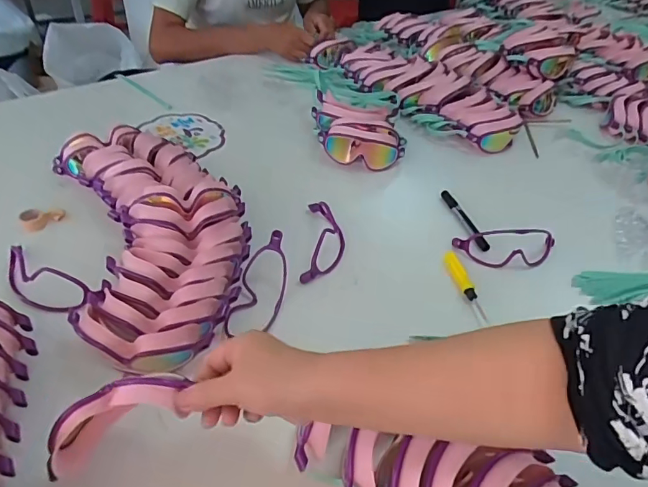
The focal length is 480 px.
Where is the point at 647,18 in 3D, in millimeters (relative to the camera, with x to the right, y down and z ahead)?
(1140, -791, 1702)

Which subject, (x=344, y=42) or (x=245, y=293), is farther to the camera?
(x=344, y=42)

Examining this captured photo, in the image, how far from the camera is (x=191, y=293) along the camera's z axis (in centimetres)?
56.2

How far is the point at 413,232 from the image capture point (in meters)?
0.792

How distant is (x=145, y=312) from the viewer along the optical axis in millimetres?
539

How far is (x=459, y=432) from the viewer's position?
37.2 cm

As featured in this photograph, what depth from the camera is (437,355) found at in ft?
1.213

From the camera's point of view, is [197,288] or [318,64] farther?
[318,64]

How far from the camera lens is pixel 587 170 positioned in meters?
0.933

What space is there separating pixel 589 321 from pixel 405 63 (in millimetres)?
836

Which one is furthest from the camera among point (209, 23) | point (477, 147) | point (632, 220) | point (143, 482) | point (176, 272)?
point (209, 23)

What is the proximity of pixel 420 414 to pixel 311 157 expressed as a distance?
611 millimetres

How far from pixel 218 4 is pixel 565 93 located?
0.871 meters

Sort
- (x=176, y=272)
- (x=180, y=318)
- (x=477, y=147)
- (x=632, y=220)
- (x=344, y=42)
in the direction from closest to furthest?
1. (x=180, y=318)
2. (x=176, y=272)
3. (x=632, y=220)
4. (x=477, y=147)
5. (x=344, y=42)

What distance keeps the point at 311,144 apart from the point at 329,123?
51 mm

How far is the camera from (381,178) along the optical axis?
2.865ft

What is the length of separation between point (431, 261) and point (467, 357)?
16.13 inches

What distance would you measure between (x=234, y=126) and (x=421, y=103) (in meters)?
0.387

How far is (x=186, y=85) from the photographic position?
1019 millimetres

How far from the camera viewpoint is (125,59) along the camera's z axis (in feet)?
6.514

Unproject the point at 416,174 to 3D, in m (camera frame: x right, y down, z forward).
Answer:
(0.169, -0.126, 0.877)

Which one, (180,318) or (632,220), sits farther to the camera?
(632,220)

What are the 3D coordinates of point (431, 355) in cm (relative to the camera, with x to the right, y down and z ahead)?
(8.2, 8.6, 37.0)
